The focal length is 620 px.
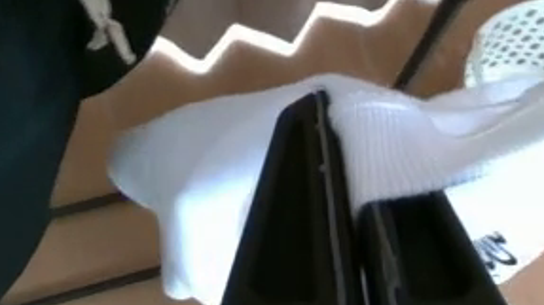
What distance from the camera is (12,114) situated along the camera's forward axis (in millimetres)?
363

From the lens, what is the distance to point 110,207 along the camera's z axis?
1.202 meters

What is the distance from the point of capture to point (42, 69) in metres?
0.381

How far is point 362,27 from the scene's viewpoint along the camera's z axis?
1.298m

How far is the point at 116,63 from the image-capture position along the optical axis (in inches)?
20.06

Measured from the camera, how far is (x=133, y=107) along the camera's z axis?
1.242 m

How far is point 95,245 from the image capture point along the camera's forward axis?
3.868 ft
